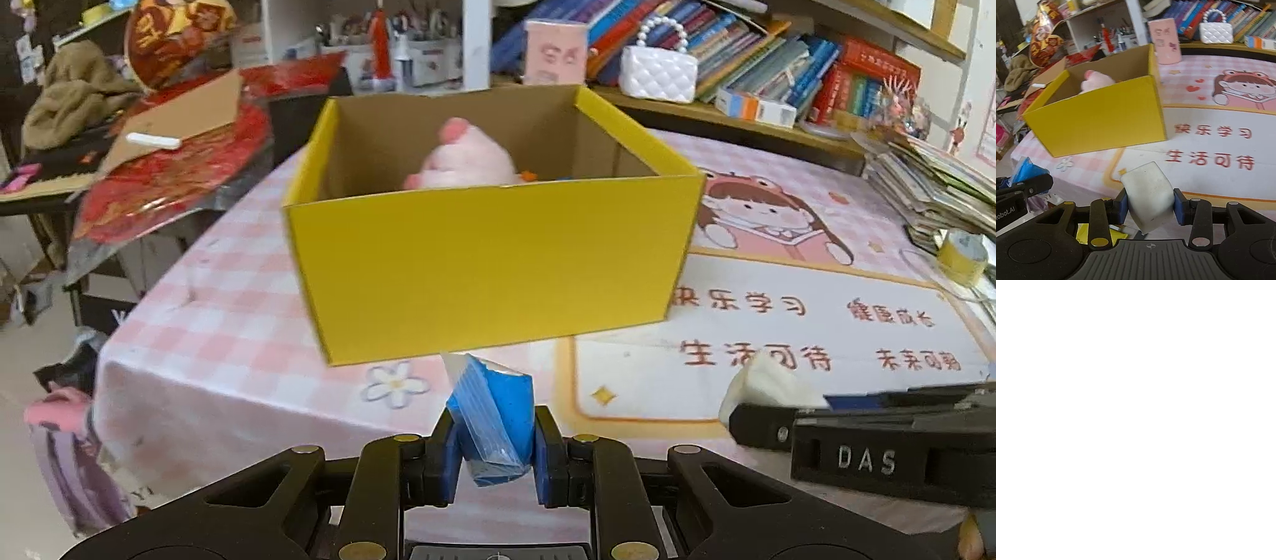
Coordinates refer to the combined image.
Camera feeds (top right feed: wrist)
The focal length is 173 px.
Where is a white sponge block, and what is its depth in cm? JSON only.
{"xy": [1149, 193], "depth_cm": 12.2}
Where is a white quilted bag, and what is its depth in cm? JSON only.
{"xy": [1216, 32], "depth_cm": 48.5}
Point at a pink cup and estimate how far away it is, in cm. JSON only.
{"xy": [1166, 41], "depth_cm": 47.2}
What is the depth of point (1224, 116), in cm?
29.8
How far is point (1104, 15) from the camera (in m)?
0.78
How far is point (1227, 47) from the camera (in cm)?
51.0
